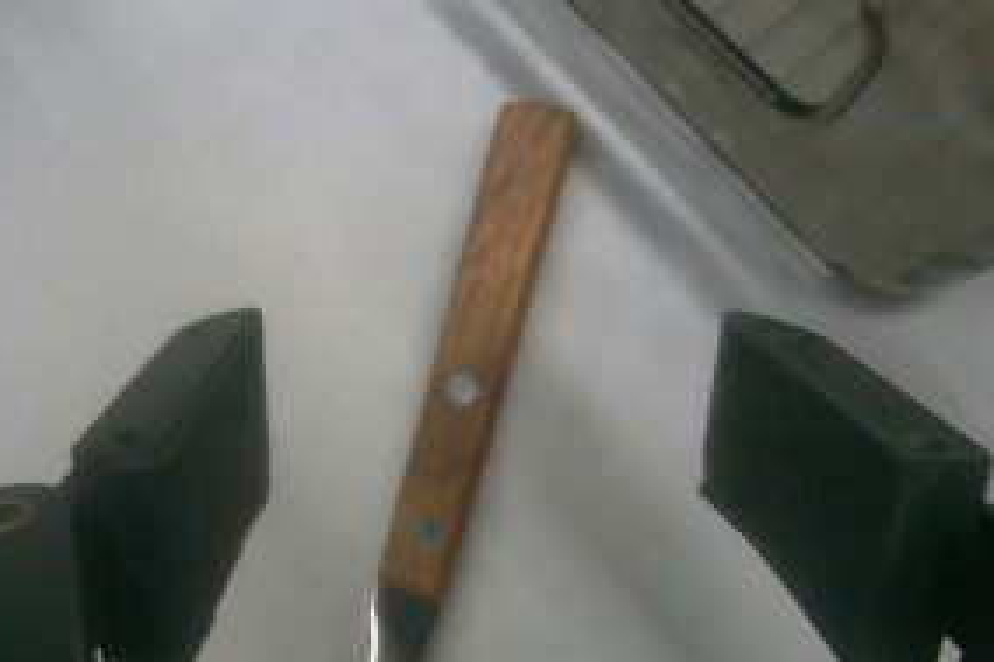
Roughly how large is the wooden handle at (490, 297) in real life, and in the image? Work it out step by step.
Actual size ~ 9.7 cm
Opposite edges: (411, 595), (542, 107)
Size in pixels = sqrt((542 - 411)**2 + (595 - 107)**2) = 505 px
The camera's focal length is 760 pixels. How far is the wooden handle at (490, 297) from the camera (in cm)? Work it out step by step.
Depth = focal length * actual size / size in pixels = 760 * 9.7 / 505 = 14.6 cm
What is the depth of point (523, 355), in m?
0.153
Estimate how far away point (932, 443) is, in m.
0.068
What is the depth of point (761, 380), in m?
0.088
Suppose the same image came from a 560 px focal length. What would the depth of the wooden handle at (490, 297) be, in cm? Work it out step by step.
Depth = focal length * actual size / size in pixels = 560 * 9.7 / 505 = 10.8 cm
